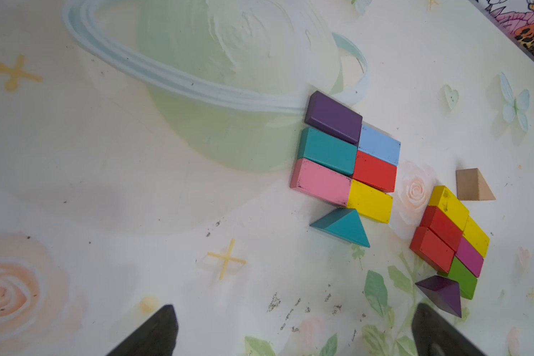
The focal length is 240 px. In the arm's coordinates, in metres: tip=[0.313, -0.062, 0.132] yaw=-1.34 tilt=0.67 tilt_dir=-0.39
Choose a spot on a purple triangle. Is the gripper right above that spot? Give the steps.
Purple triangle: at (441, 294)
Going straight down, the gripper lands at: (237, 253)
Error right in the picture ≈ 0.231 m
Error up in the picture ≈ -0.059 m
Picture right, in the arm's axes = (cos(yaw), sin(yaw)) = (cos(-1.34), sin(-1.34)) = (0.229, -0.973)
Picture up, in the arm's axes = (-sin(yaw), cos(yaw)) = (0.973, 0.229)
Move = error right × picture right + error up × picture up = 0.231 × (0.229, -0.973) + (-0.059) × (0.973, 0.229) = (-0.005, -0.238) m
Target = tip + move = (0.313, -0.062) + (-0.005, -0.238) = (0.308, -0.300) m
Distance to move = √((-0.005)² + (-0.238)²) = 0.238 m
Lined up (within 0.02 m)? 0.238 ≥ 0.02, so no
